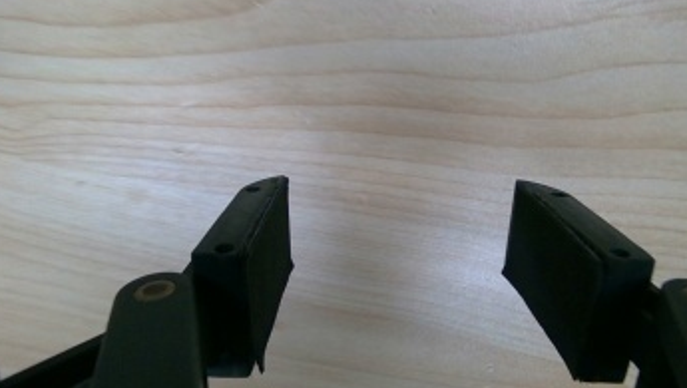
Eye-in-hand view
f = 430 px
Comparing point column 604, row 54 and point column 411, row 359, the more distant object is point column 411, row 359.
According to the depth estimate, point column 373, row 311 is one hundred seventy millimetres from the camera.
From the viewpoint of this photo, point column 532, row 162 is one hundred fifty-one millimetres away.
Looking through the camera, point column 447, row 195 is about one hundred fifty-six millimetres away.
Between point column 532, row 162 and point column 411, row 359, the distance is ninety millimetres.
